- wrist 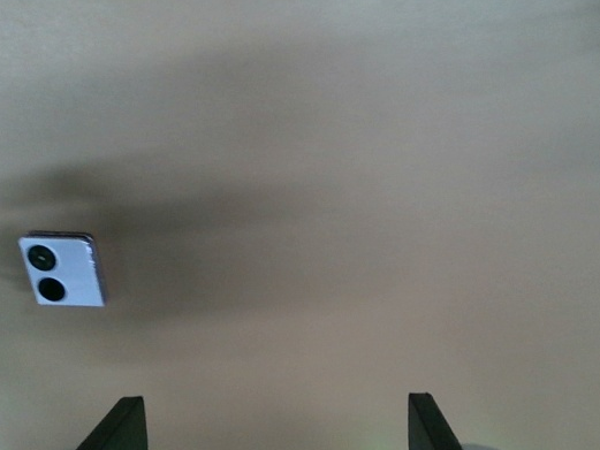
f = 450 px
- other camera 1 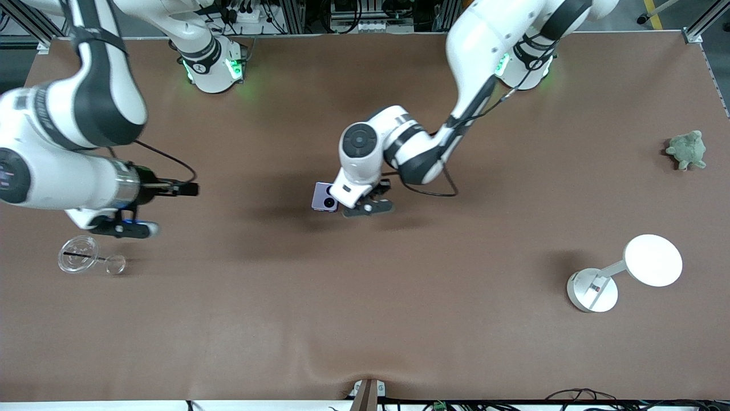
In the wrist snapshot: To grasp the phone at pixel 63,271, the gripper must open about 8.0cm.
